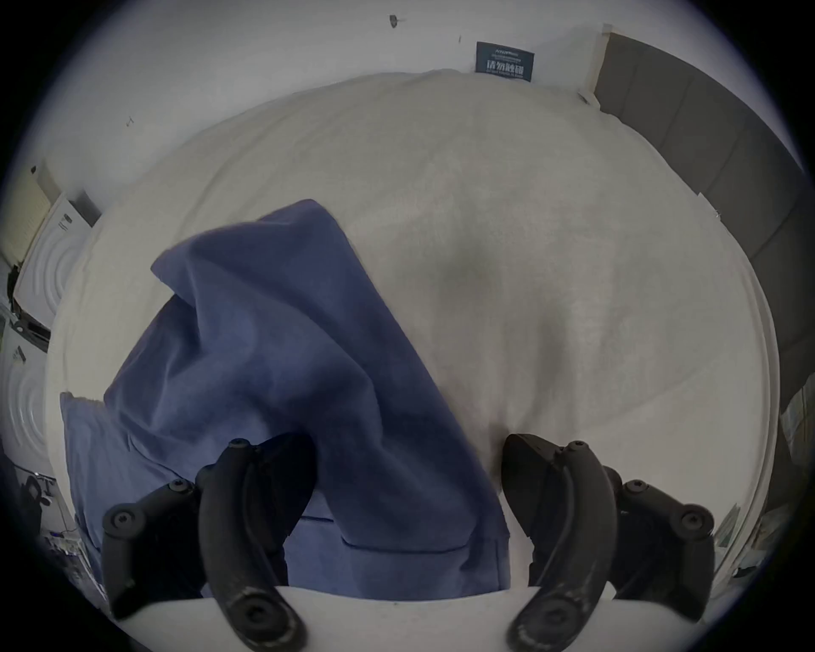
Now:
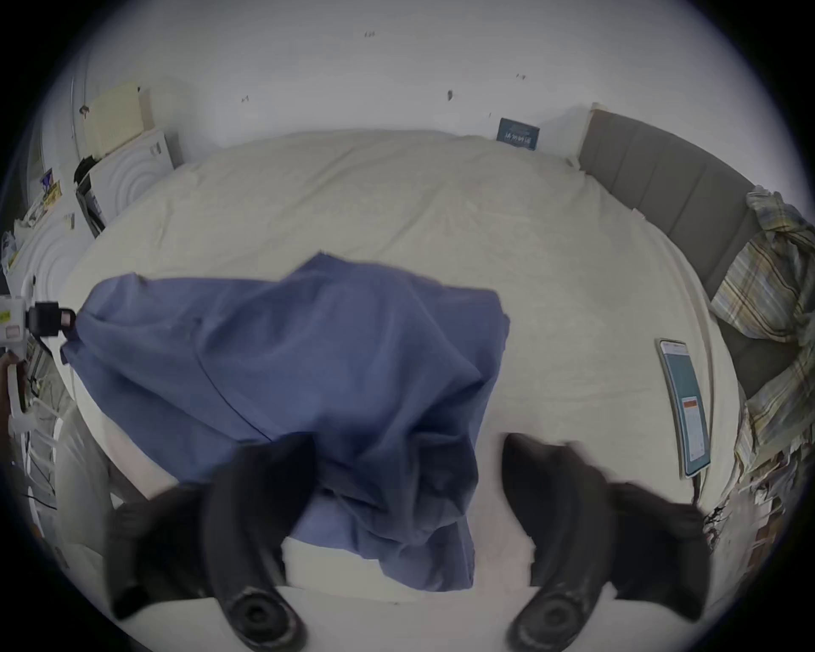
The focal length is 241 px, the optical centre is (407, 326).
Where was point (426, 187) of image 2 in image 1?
[403, 278]
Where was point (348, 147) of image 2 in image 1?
[257, 154]
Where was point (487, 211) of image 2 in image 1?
[543, 343]
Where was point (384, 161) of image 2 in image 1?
[308, 185]
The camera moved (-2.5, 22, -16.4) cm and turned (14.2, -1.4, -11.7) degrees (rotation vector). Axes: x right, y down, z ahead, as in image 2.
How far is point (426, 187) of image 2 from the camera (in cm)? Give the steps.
Same point in image 1: (403, 278)
Lens distortion: too large to triangulate
Estimated depth: about 32.8 cm
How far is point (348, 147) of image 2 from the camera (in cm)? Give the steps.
Same point in image 1: (257, 154)
Lens distortion: too large to triangulate
Estimated depth: about 49.3 cm
